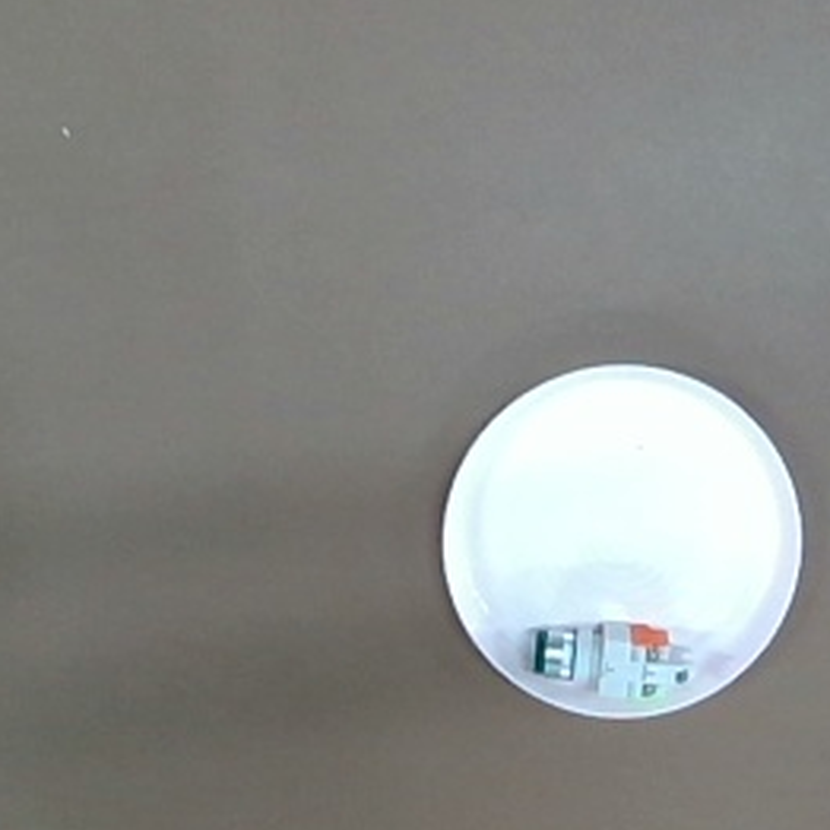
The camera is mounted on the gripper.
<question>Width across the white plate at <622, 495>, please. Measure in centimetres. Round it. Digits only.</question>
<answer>18</answer>
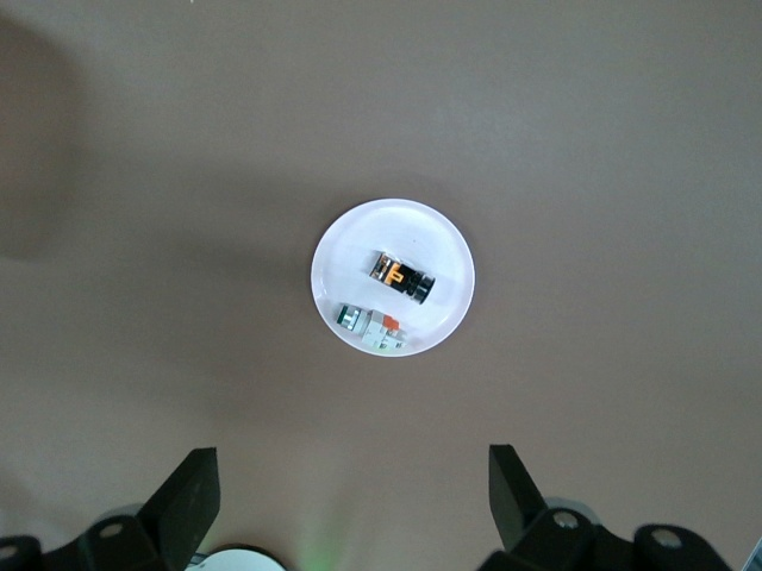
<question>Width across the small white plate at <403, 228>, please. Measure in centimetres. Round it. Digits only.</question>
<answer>19</answer>
